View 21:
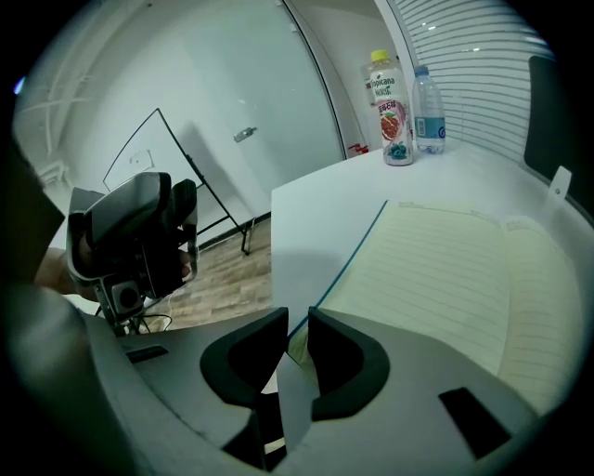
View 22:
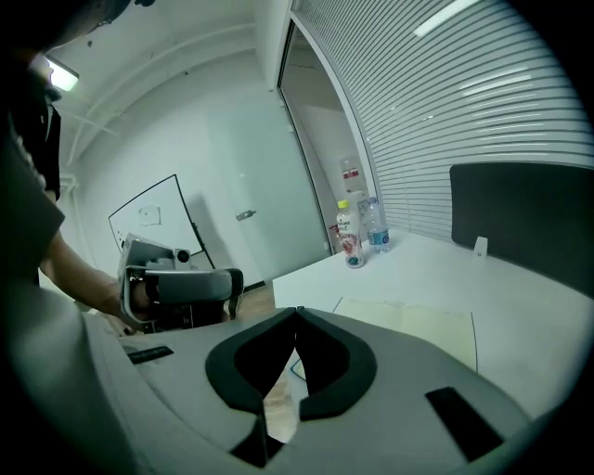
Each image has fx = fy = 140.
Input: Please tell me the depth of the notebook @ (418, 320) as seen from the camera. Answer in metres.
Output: 0.19 m or so.
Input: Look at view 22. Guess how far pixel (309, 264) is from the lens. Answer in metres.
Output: Looks like 1.70 m.
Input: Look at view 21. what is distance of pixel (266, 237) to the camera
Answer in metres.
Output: 1.58 m or so.
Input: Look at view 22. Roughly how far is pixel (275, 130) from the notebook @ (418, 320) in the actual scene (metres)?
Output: Roughly 1.79 m.
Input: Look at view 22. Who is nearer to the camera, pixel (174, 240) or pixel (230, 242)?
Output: The nearer one is pixel (174, 240).
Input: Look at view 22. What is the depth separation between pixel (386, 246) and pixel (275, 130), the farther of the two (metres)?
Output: Looks like 0.88 m.
